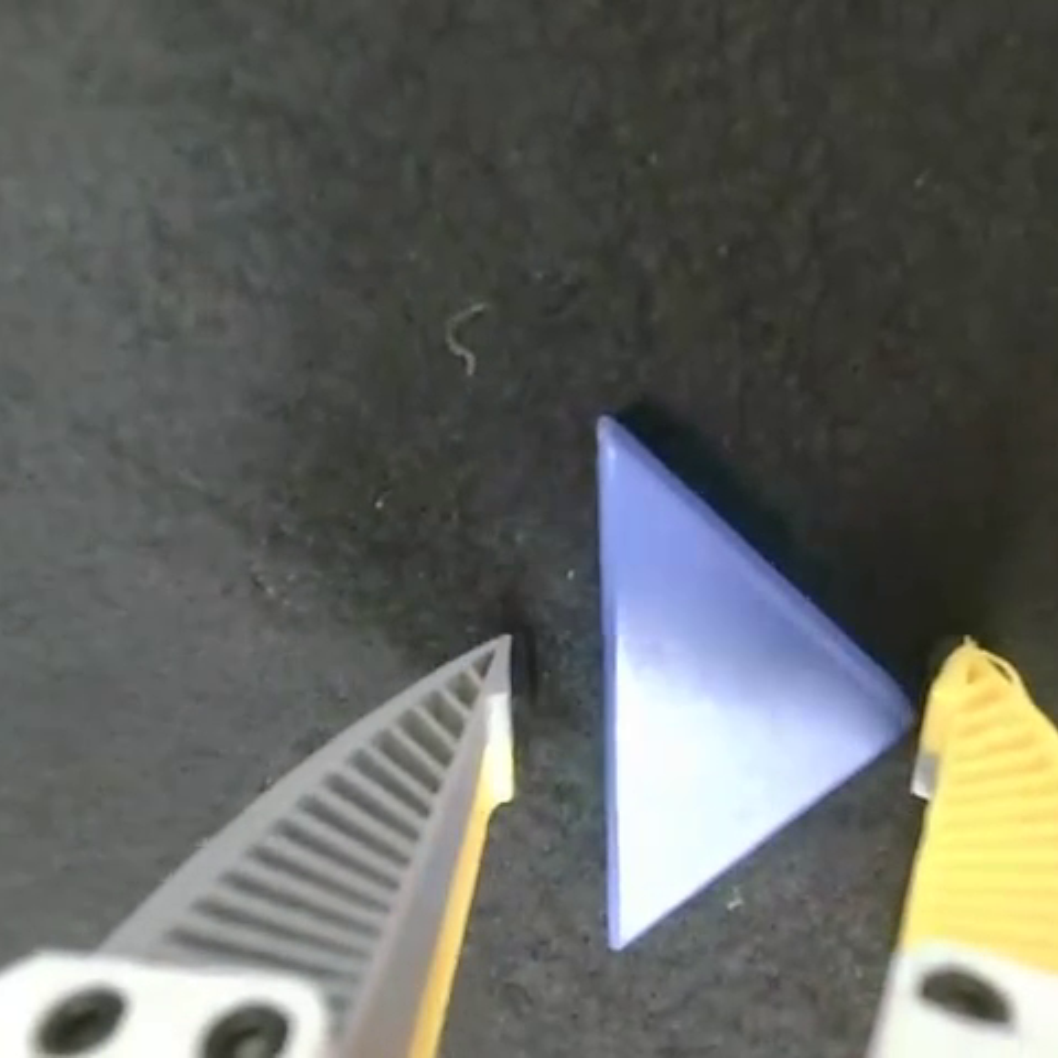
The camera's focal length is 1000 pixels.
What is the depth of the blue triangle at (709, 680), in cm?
10.8
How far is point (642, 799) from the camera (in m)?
0.109
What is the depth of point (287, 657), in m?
0.103
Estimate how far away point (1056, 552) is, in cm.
10.2
